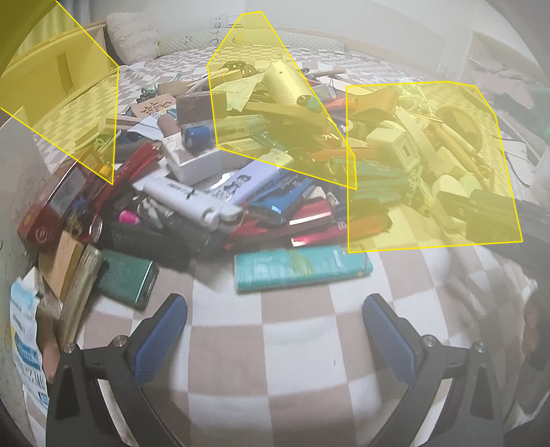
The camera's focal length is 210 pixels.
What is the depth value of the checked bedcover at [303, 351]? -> About 9.3 centimetres.
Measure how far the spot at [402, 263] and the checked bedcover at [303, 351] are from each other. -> About 8.8 centimetres.
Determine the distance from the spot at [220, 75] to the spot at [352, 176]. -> About 24.1 centimetres.
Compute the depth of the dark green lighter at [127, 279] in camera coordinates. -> About 10.3 centimetres.
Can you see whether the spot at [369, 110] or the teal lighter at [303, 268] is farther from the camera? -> The spot at [369, 110].
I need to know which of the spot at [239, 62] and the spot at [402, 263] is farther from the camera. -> The spot at [239, 62].
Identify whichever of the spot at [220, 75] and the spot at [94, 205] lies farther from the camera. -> The spot at [220, 75].
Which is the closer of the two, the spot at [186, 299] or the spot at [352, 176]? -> The spot at [186, 299].
